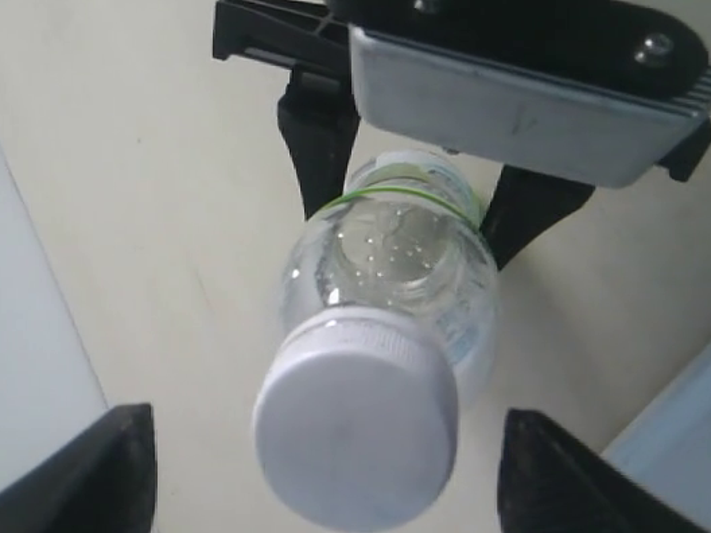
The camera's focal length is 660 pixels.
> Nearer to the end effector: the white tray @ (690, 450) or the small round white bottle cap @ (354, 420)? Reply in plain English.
The closer one is the small round white bottle cap.
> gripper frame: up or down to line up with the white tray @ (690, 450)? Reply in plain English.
In the gripper frame, pointing straight at the white tray @ (690, 450) requires the gripper to move down.
